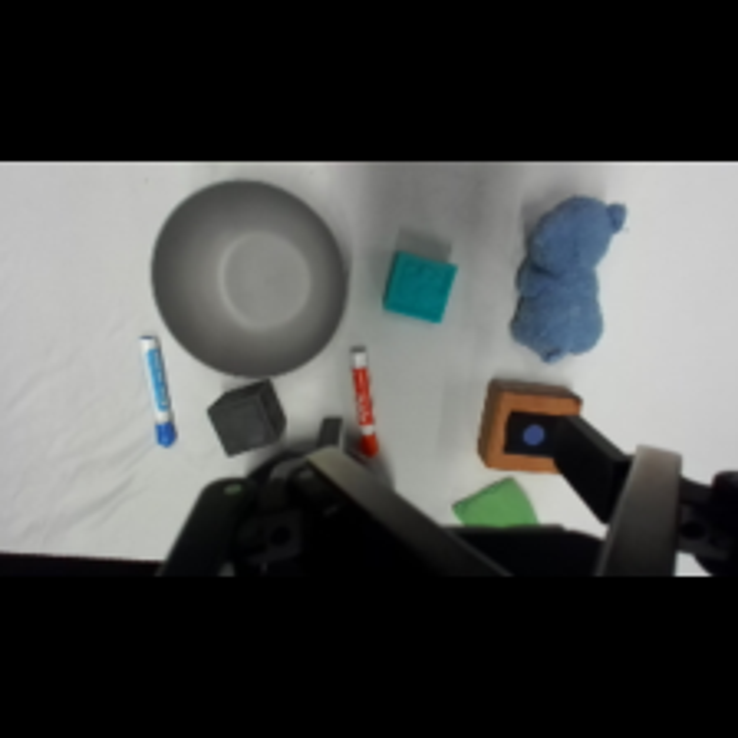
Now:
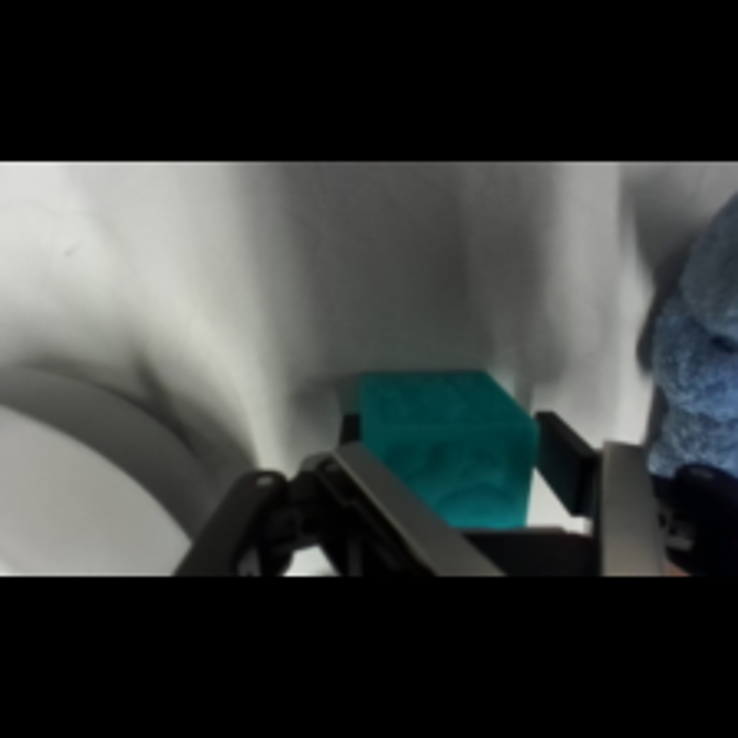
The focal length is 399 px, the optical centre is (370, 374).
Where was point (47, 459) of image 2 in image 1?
[265, 252]
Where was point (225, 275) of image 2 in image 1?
[365, 198]
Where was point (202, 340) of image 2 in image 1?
[347, 221]
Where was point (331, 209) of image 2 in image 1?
[411, 186]
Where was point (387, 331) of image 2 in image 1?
[418, 238]
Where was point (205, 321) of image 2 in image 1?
[351, 214]
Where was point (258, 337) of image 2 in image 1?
[368, 226]
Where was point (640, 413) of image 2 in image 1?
[508, 304]
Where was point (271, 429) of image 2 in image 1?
[360, 267]
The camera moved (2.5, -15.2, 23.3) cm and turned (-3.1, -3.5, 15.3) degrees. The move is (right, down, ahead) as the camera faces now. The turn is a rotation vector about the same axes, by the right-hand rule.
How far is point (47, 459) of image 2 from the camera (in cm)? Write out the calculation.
Match in image 1: (265, 252)
Lens distortion: small
Without the rotation = (265, 252) rotated by (3.1, 3.5, -15.3) degrees = (258, 260)
Shift in x = 258 - 47 = 211 px
Pixels from centre = 258 - 370 = -112 px
Depth = (focal length * move right - pixels from centre * move ahead) / shift = (399 * 2.5 - (-112) * 23.3) / 211 = (997.5 - (-2609.6)) / 211 = 3607.1 / 211 = 17.1 cm
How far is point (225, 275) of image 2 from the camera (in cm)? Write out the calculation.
Match in image 1: (365, 198)
Lens distortion: small
Without the rotation = (365, 198) rotated by (3.1, 3.5, -15.3) degrees = (339, 177)
Shift in x = 339 - 225 = 114 px
Pixels from centre = 339 - 370 = -31 px
Depth = (focal length * move right - pixels from centre * move ahead) / shift = (399 * 2.5 - (-31) * 23.3) / 114 = (997.5 - (-722.3)) / 114 = 1719.8 / 114 = 15.1 cm
